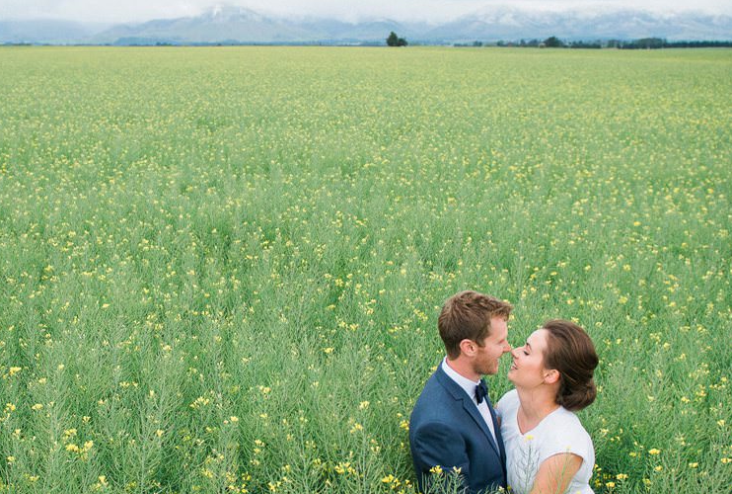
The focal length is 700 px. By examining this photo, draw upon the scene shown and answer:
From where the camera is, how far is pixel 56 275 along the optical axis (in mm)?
7630

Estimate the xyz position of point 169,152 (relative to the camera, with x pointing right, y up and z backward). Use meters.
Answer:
(-4.31, 2.05, -15.04)

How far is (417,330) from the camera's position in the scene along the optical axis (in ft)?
20.7

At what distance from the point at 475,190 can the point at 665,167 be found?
552 cm

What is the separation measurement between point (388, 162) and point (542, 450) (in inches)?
449

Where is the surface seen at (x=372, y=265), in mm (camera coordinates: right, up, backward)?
(43, -224, -8275)

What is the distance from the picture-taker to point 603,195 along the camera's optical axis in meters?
13.2

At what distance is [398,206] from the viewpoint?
11085 mm

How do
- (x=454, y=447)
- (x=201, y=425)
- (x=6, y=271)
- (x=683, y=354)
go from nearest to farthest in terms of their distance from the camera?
(x=454, y=447) → (x=201, y=425) → (x=683, y=354) → (x=6, y=271)

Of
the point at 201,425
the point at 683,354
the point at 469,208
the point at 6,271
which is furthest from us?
the point at 469,208

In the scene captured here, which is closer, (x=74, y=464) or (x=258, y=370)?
(x=74, y=464)

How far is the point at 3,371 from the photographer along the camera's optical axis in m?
5.12

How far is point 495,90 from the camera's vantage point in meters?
33.2

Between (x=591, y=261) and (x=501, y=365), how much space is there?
375 cm

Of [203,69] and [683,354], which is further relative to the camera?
[203,69]

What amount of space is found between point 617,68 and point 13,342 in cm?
5006

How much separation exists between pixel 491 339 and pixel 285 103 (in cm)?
2234

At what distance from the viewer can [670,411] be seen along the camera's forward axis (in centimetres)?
525

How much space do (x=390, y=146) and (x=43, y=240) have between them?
9.46 meters

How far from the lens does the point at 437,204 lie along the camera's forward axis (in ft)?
37.5

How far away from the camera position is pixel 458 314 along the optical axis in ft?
13.2

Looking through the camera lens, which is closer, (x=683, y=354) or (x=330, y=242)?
(x=683, y=354)

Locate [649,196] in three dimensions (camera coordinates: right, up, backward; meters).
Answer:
(4.85, 0.83, -13.36)
